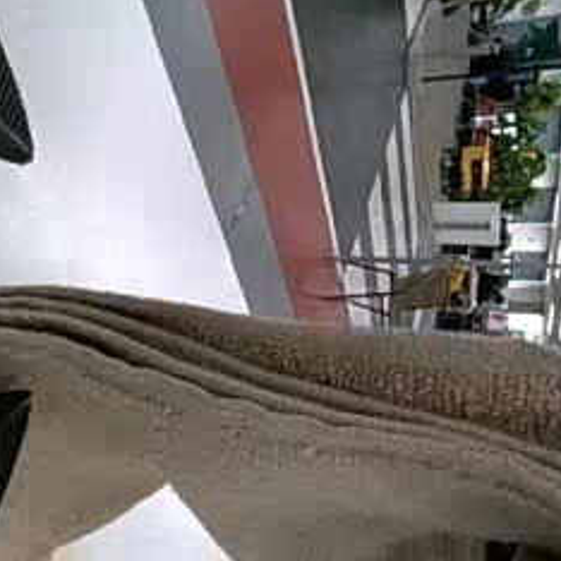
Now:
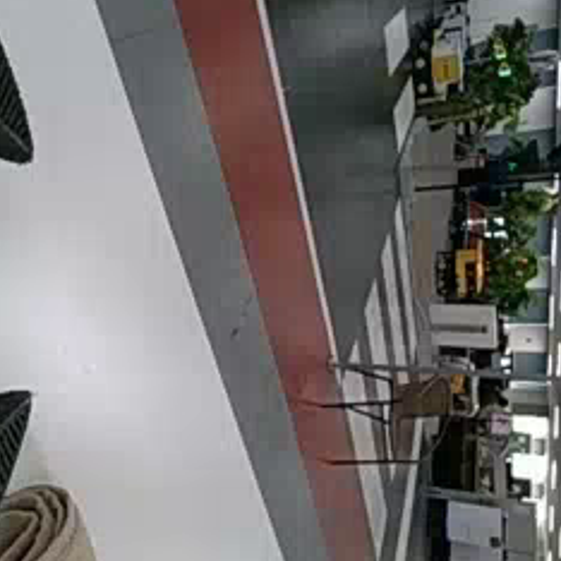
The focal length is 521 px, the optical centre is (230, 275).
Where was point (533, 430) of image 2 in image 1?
[527, 327]
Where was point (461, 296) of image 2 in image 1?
[465, 194]
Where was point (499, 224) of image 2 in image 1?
[509, 120]
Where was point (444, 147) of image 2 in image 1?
[458, 32]
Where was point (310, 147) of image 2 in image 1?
[313, 28]
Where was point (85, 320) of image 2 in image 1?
[52, 96]
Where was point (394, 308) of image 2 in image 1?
[397, 204]
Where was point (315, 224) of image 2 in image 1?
[317, 113]
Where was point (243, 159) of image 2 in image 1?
[240, 37]
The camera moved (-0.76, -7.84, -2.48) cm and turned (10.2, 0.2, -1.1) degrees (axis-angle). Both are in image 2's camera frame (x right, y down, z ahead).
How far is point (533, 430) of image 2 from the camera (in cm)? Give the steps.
Match in image 1: (527, 327)
Lens distortion: small
Corrected for the turn = (527, 327) rotated by (-10.2, -0.2, 1.1) degrees = (533, 429)
Shift in y = 429 - 430 = -1 px, too small to triangulate
Estimated depth ≈ 863.0 cm
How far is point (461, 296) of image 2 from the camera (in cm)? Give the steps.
Match in image 1: (465, 194)
Lens distortion: small
Corrected for the turn = (465, 194) rotated by (-10.2, -0.2, 1.1) degrees = (461, 292)
Shift in y = 292 - 296 = -4 px, too small to triangulate
Estimated depth ≈ 853.8 cm
